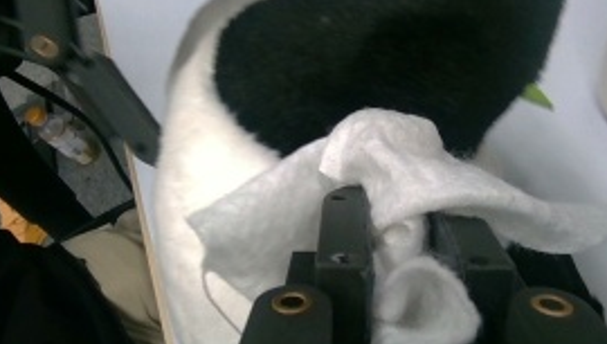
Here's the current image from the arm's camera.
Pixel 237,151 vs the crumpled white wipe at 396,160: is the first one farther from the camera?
yep
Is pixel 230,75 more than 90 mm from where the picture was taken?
yep
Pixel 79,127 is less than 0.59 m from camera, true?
nope
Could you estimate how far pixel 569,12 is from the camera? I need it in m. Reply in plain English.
Relative to the camera, pixel 569,12 sits at a depth of 0.319 m.
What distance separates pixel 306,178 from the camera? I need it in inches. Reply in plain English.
The distance from the camera to pixel 306,178 is 4.7 in.
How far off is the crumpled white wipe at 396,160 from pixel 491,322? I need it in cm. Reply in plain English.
In the real scene, pixel 491,322 and the crumpled white wipe at 396,160 are separated by 4.1 cm, point to point.
